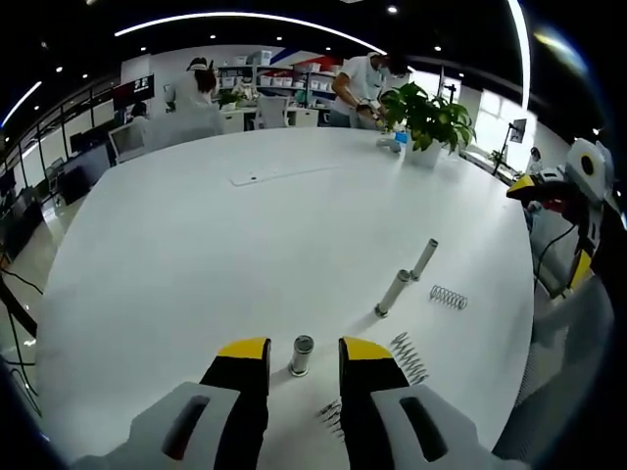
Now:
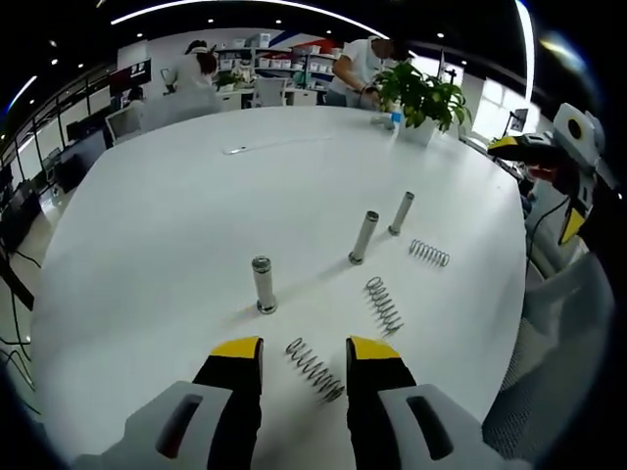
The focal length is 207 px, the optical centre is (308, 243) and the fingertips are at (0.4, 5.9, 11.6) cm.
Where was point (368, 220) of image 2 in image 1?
[399, 280]
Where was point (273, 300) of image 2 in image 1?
[305, 365]
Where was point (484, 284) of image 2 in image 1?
[498, 321]
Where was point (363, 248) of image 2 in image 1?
[391, 303]
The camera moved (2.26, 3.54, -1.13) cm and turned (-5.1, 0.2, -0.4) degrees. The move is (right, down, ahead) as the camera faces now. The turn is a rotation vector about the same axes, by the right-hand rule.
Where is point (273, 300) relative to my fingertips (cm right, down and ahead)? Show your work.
Match in image 1: (305, 365)
Lens distortion: too large to triangulate
Depth by eye ~ 15.3 cm
Right of the camera ~ -2.7 cm
Down from the camera ~ 4.4 cm
Offset = (right, down, depth) - fingertips = (-2.7, 4.4, 15.3) - (0.4, 5.9, 11.6) = (-3.1, -1.5, 3.7) cm
If I closed now, would that point be between the fingertips? no
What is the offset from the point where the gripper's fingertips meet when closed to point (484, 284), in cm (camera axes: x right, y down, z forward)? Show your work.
Match in image 1: (498, 321)
Lens distortion: too large to triangulate
Depth by eye ~ 19.6 cm
Right of the camera ~ 23.3 cm
Down from the camera ~ 5.5 cm
Offset = (right, down, depth) - fingertips = (23.3, 5.5, 19.6) - (0.4, 5.9, 11.6) = (22.9, -0.4, 8.0) cm
If I closed now, would that point be between the fingertips? no
